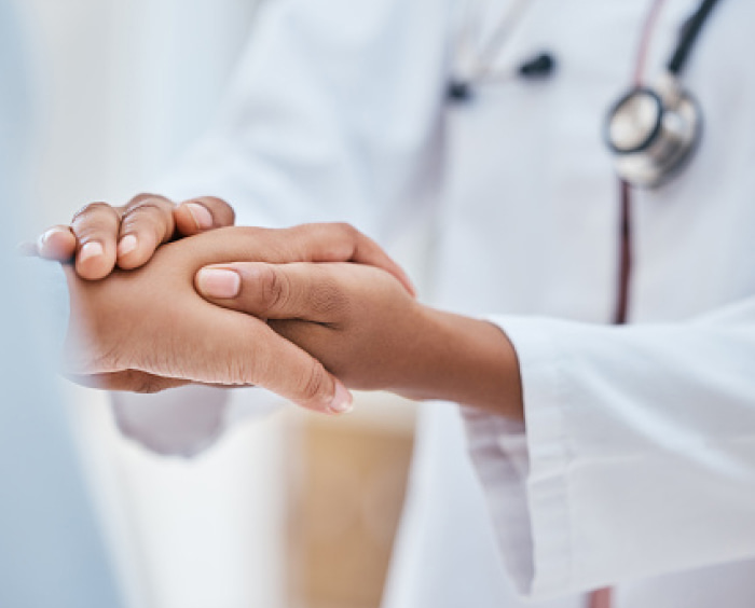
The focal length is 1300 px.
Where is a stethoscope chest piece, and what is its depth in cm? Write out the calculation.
Location: (653, 133)
Edge pixels: (627, 181), (677, 82)
Apparent span = √((677 - 627)² + (181 - 82)²) = 111 px
Real span ≈ 5.2 cm
Distance = focal length · real span / apparent span = 1300 · 5.2 / 111 = 60.9 cm
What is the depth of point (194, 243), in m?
0.476
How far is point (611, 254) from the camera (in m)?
0.658
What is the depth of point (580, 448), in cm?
52.6
